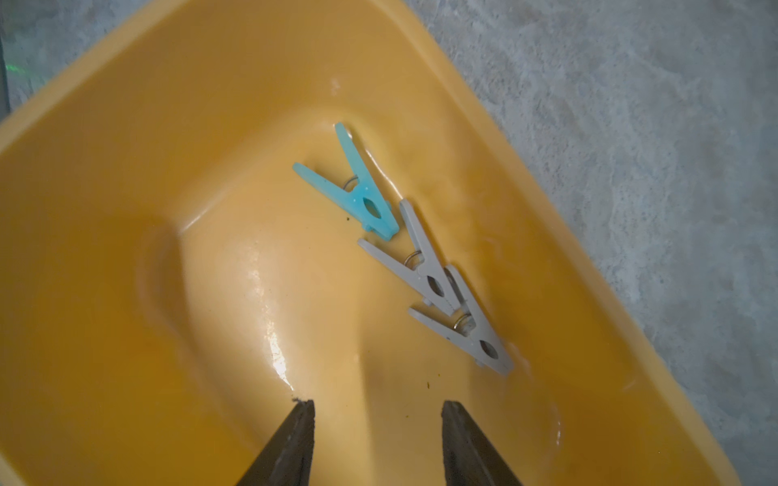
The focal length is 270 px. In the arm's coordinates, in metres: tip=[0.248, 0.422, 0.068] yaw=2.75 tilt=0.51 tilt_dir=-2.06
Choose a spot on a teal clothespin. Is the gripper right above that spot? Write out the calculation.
Teal clothespin: pixel (357, 197)
Spot straight below the gripper: (374, 365)
Gap right in the picture ≈ -0.009 m
Gap up in the picture ≈ 0.077 m
Picture right, in the arm's axes = (cos(yaw), sin(yaw)) = (cos(2.75), sin(2.75)) = (-0.924, 0.382)
Picture up, in the arm's axes = (-sin(yaw), cos(yaw)) = (-0.382, -0.924)
Move = gap right × picture right + gap up × picture up = -0.009 × (-0.924, 0.382) + 0.077 × (-0.382, -0.924) = (-0.021, -0.075) m
Target = tip + move = (0.248, 0.422) + (-0.021, -0.075) = (0.227, 0.347) m
Length of the move = √((-0.021)² + (-0.075)²) = 0.078 m
Lined up (within 0.02 m)? 0.078 ≥ 0.02, so no
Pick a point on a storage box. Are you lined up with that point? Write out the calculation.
Storage box: pixel (126, 210)
Spot straight below the gripper: (374, 365)
Gap right in the picture ≈ -0.105 m
Gap up in the picture ≈ 0.067 m
Picture right, in the arm's axes = (cos(yaw), sin(yaw)) = (cos(2.75), sin(2.75)) = (-0.924, 0.382)
Picture up, in the arm's axes = (-sin(yaw), cos(yaw)) = (-0.382, -0.924)
Move = gap right × picture right + gap up × picture up = -0.105 × (-0.924, 0.382) + 0.067 × (-0.382, -0.924) = (0.071, -0.102) m
Target = tip + move = (0.248, 0.422) + (0.071, -0.102) = (0.319, 0.320) m
Length of the move = √(0.071² + (-0.102)²) = 0.124 m
Lined up (within 0.02 m)? 0.124 ≥ 0.02, so no
